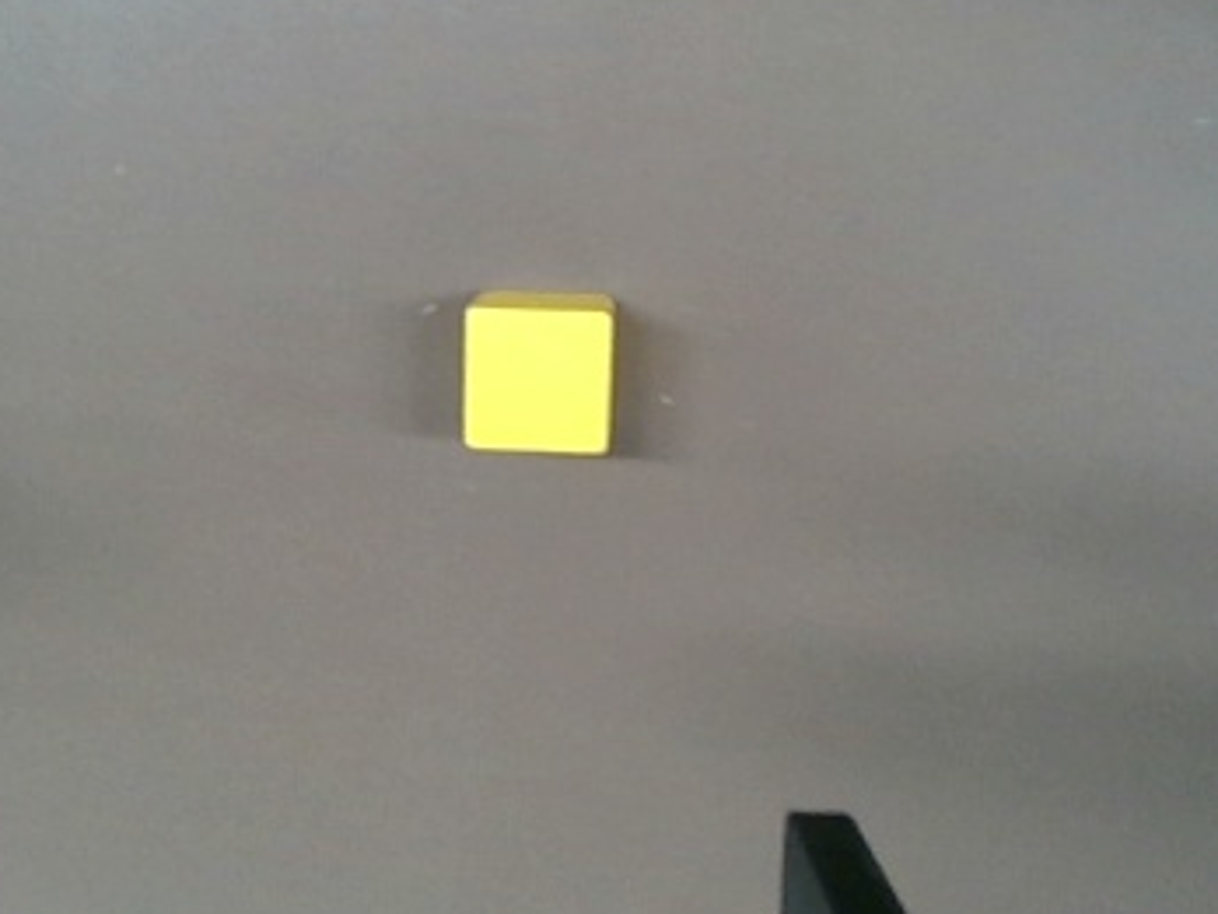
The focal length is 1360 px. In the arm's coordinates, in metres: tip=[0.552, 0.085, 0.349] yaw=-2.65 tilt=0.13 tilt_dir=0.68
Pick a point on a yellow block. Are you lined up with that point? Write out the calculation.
Yellow block: pixel (537, 348)
Spot straight below the gripper: (570, 390)
Offset right in the image: about -0.011 m
Offset up in the image: about 0.015 m
Image right, in the arm's axes = (cos(yaw), sin(yaw)) = (cos(-2.65), sin(-2.65)) = (-0.882, -0.472)
Image up, in the arm's axes = (-sin(yaw), cos(yaw)) = (0.472, -0.882)
Move = offset right * image right + offset up * image up = -0.011 * (-0.882, -0.472) + 0.015 * (0.472, -0.882) = (0.017, -0.008) m
Target = tip + move = (0.552, 0.085) + (0.017, -0.008) = (0.569, 0.077) m
Length of the move = sqrt(0.017^2 + (-0.008)^2) = 0.019 m
Lined up (within 0.02 m)? 0.019 < 0.02, so yes
